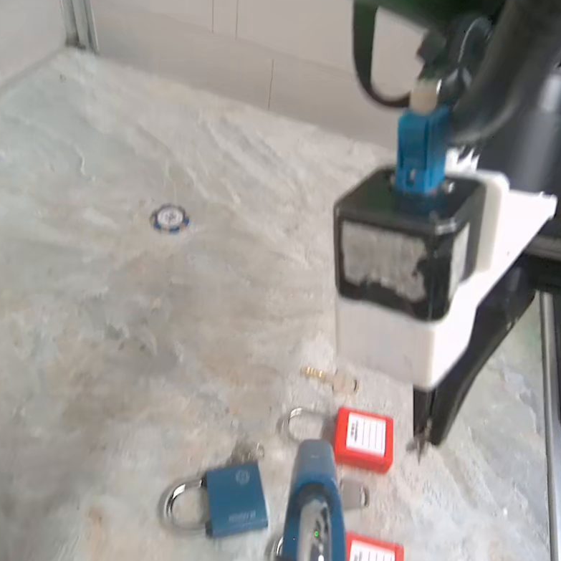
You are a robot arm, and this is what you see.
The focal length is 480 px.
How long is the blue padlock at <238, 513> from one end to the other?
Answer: 7.2cm
